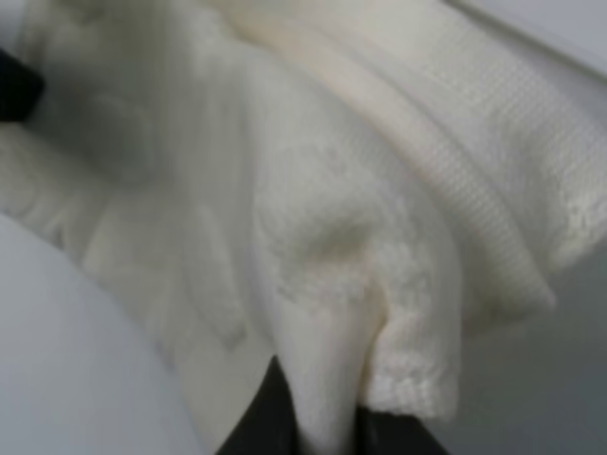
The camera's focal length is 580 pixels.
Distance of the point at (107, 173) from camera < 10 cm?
no
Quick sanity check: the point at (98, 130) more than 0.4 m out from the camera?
no
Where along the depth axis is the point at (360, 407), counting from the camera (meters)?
0.096 m
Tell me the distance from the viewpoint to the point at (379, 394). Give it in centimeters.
9.7 cm
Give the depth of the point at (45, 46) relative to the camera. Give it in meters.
0.198 m
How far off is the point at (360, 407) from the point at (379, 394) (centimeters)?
0.4 cm
